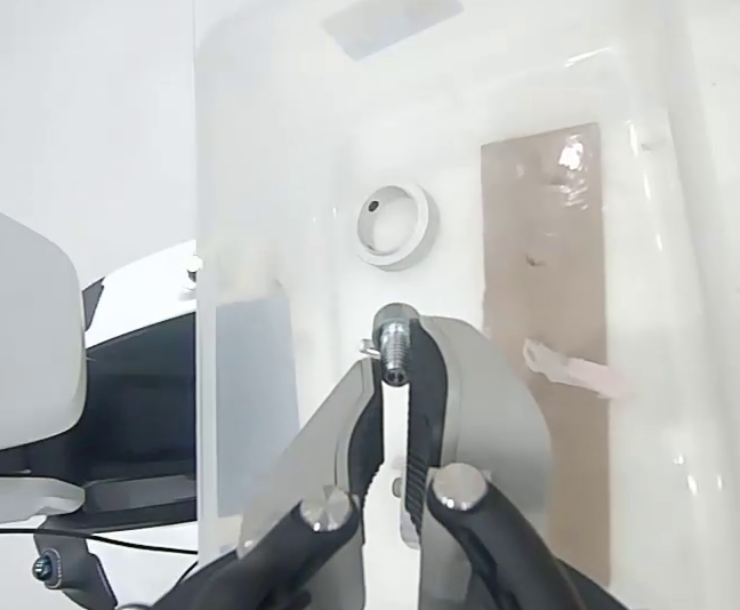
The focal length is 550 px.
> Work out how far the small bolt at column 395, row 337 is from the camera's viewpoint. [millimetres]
127 millimetres
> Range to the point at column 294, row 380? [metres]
0.316 metres
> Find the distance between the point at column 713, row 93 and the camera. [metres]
0.252 metres
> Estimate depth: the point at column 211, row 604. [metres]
0.070 metres
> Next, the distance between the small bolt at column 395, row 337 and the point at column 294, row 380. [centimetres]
19.8 centimetres
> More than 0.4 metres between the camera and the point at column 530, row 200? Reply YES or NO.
NO
